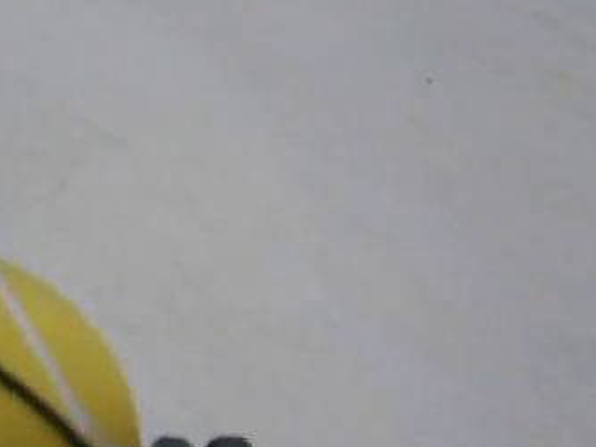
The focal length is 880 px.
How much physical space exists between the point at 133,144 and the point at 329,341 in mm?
144

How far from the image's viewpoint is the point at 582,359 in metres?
0.320

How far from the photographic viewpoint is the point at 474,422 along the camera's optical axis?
0.296 metres

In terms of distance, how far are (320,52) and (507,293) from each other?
7.28 inches

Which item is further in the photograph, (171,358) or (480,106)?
(480,106)

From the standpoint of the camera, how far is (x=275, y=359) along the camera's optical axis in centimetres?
31.1

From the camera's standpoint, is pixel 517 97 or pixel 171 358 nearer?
pixel 171 358

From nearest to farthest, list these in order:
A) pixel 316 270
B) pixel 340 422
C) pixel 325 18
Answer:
pixel 340 422, pixel 316 270, pixel 325 18

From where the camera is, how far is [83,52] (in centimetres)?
46.0

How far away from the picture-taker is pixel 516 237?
36.7cm

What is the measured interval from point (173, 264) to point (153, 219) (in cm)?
2.9

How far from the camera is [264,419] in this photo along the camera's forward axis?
0.955ft

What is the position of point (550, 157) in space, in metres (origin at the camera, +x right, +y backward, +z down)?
(0.111, -0.410, -0.029)

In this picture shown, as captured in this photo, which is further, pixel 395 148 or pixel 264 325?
pixel 395 148

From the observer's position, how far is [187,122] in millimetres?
418

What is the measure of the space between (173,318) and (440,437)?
0.103 meters

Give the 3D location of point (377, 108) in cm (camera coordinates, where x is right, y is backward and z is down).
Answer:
(3.8, -43.4, -5.5)

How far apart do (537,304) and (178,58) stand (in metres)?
0.226

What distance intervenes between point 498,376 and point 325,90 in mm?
186

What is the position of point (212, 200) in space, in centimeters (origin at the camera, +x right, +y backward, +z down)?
(-3.6, -37.6, -1.0)

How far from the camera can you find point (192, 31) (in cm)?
48.3

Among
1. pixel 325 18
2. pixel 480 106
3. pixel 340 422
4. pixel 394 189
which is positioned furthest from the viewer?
pixel 325 18

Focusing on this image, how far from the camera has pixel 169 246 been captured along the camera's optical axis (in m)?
0.352
